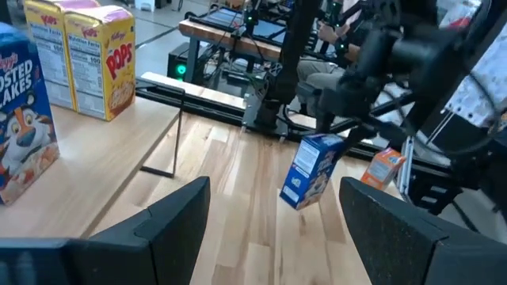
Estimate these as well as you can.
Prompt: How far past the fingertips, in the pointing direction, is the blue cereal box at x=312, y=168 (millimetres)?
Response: 266 mm

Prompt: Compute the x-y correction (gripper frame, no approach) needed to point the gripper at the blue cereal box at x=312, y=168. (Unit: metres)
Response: Right by 0.078 m / down by 0.115 m

